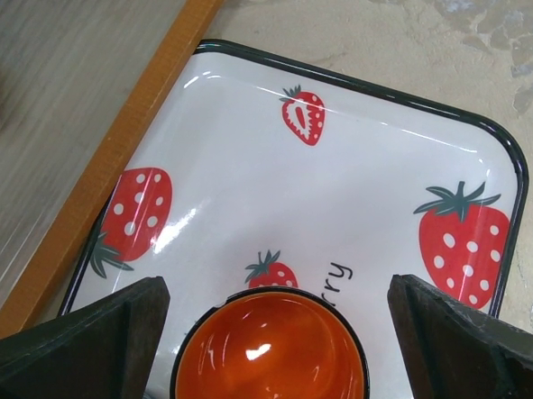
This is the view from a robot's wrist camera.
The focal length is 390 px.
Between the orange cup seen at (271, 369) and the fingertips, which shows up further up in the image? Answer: the fingertips
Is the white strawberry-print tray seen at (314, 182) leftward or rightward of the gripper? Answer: right
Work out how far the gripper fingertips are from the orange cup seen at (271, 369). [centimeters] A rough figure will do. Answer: 12
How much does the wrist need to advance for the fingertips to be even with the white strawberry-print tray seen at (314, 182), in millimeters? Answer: 120
